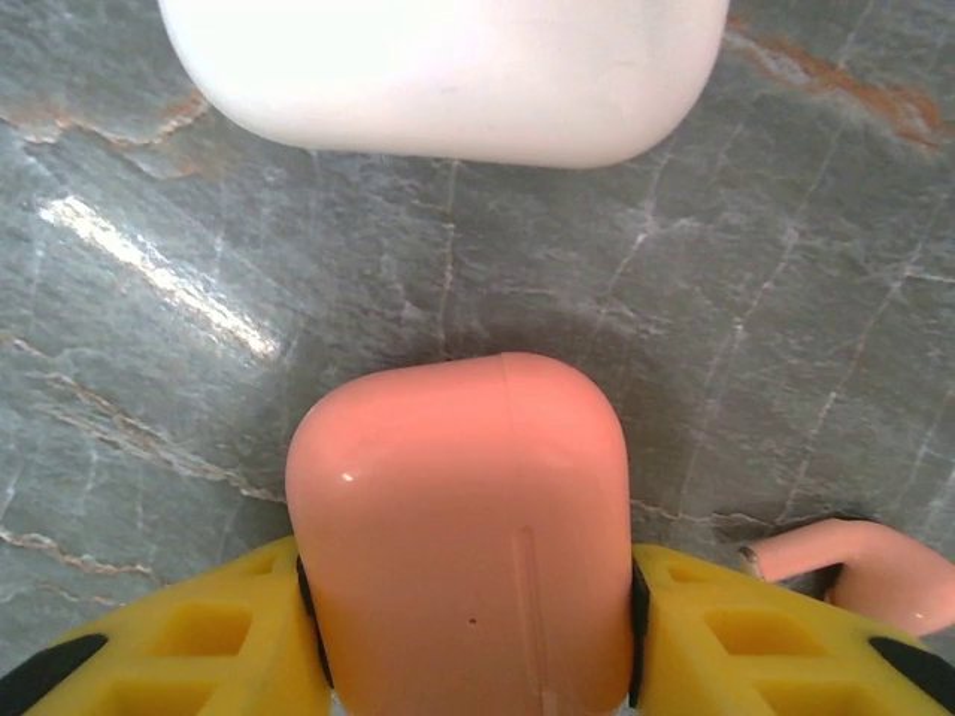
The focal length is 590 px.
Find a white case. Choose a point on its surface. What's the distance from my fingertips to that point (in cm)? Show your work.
Where the fingertips would meet: pixel (485, 572), depth ≈ 9.3 cm
White case: pixel (448, 75), depth ≈ 6.0 cm
Forward = object depth - fingertip depth = 6.0 - 9.3 = -3.3 cm
Right of the fingertips ≈ -0.4 cm
Down from the fingertips ≈ -6.4 cm
Straight-line distance = √(forward² + right² + down²) = √((-3.3)² + (-0.4)² + (-6.4)²) = 7.2 cm
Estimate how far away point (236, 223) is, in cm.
7.9
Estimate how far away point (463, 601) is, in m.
0.07
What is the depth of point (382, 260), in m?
0.08
